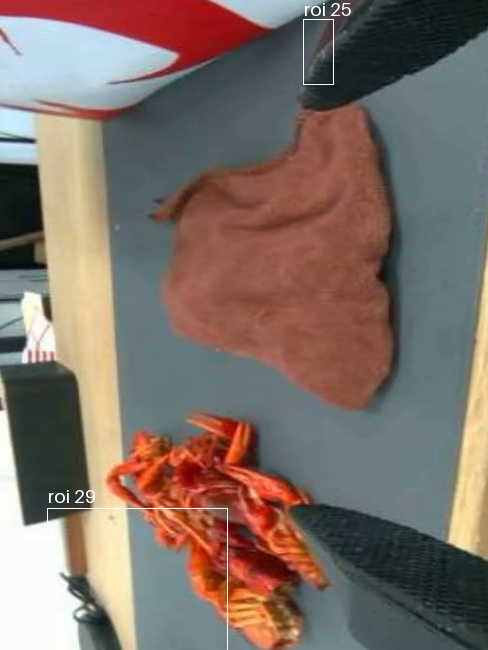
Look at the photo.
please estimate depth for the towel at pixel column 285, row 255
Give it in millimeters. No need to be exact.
272 mm
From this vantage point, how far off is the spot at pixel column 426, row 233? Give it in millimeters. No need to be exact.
230 mm
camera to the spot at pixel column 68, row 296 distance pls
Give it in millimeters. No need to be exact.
740 mm
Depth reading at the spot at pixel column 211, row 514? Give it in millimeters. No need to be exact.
396 mm
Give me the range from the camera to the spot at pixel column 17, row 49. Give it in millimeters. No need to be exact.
301 mm
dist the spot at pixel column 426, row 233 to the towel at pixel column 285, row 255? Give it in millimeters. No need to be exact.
64 mm
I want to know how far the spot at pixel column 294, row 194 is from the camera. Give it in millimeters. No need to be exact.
278 mm
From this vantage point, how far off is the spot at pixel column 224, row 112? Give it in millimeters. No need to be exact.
354 mm
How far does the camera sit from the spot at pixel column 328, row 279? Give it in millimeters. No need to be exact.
246 mm
